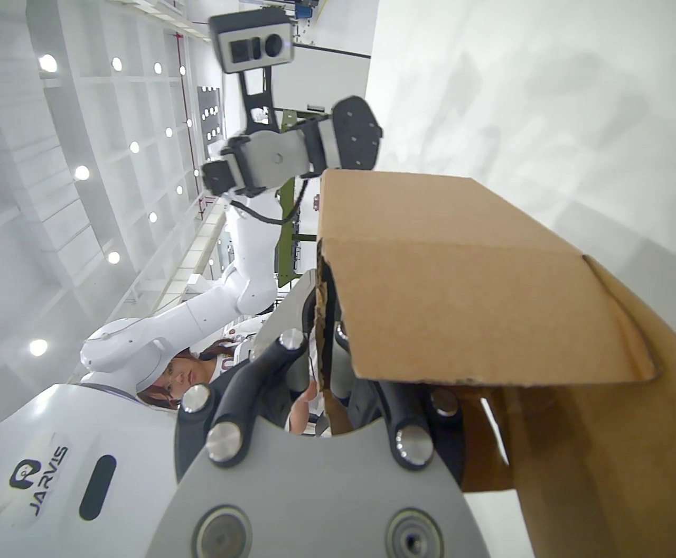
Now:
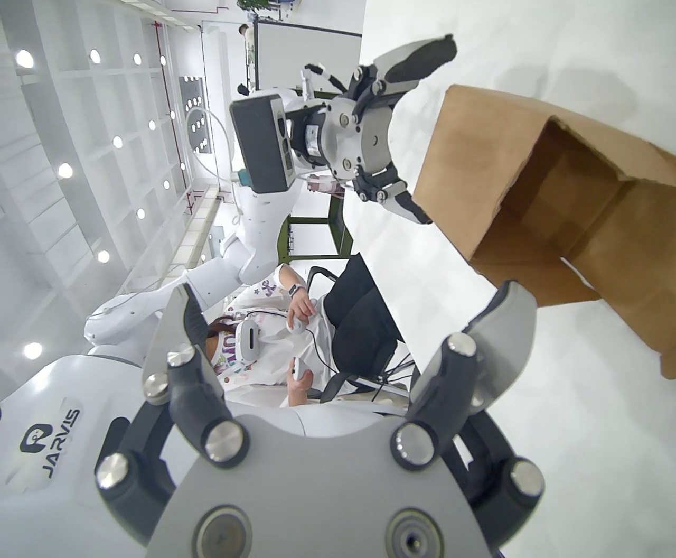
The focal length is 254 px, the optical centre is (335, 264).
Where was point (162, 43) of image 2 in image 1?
[183, 53]
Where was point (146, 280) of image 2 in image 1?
[154, 282]
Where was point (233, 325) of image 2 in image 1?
[232, 348]
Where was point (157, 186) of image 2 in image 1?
[170, 191]
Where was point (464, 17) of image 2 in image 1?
[471, 73]
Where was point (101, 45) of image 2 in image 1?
[123, 53]
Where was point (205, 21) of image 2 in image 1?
hidden
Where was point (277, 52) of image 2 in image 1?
[290, 71]
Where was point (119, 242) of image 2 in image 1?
[130, 244]
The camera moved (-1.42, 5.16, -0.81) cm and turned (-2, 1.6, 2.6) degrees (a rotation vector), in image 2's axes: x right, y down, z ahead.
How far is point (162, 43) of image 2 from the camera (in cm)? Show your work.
Match in image 1: (183, 53)
Lens distortion: too large to triangulate
Depth by eye ≈ 477.1 cm
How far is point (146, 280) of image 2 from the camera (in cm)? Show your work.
Match in image 1: (154, 282)
Lens distortion: too large to triangulate
Depth by eye ≈ 496.6 cm
